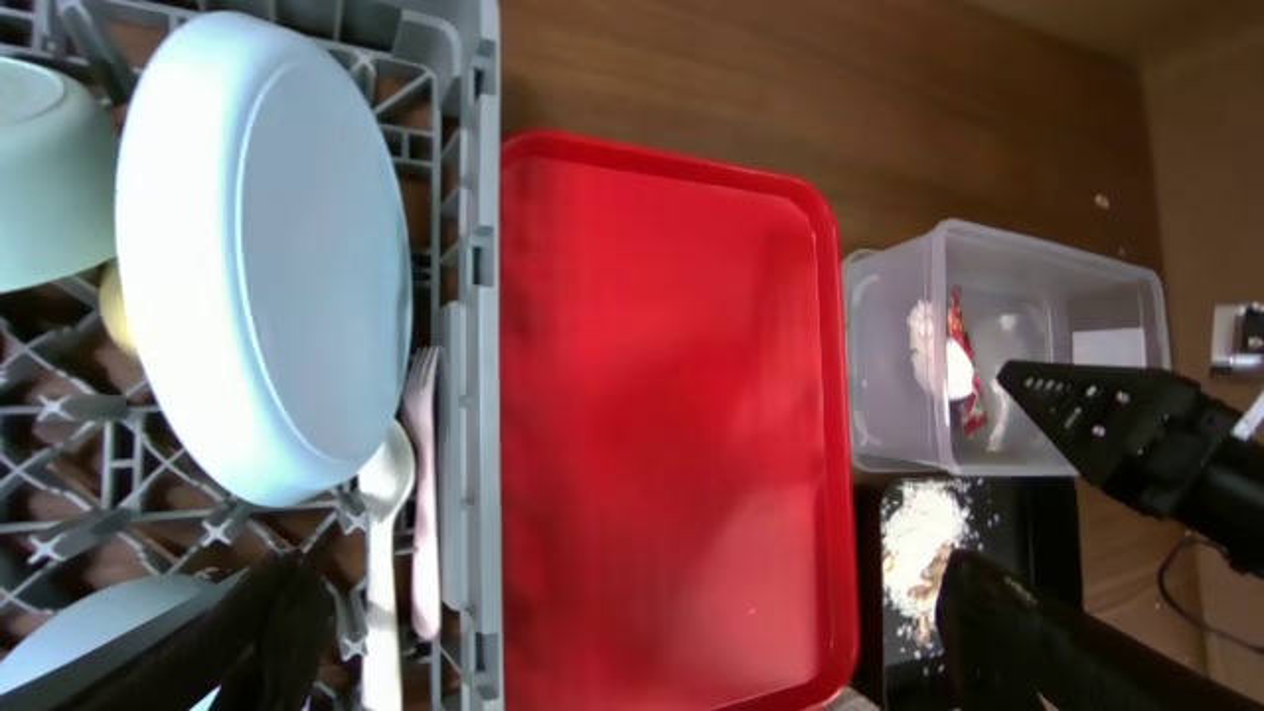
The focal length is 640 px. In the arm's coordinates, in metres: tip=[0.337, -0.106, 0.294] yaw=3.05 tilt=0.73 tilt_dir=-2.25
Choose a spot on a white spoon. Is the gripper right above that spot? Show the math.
White spoon: pixel (388, 473)
Going straight down, the gripper lands at: (402, 479)
Error right in the picture ≈ -0.007 m
Error up in the picture ≈ 0.003 m
Picture right, in the arm's axes = (cos(yaw), sin(yaw)) = (cos(3.05), sin(3.05)) = (-0.996, 0.091)
Picture up, in the arm's axes = (-sin(yaw), cos(yaw)) = (-0.091, -0.996)
Move = error right × picture right + error up × picture up = -0.007 × (-0.996, 0.091) + 0.003 × (-0.091, -0.996) = (0.007, -0.004) m
Goal = tip + move = (0.337, -0.106) + (0.007, -0.004) = (0.344, -0.110) m
Length of the move = √(0.007² + (-0.004)²) = 0.008 m
Lined up (within 0.02 m)? 0.008 < 0.02, so yes
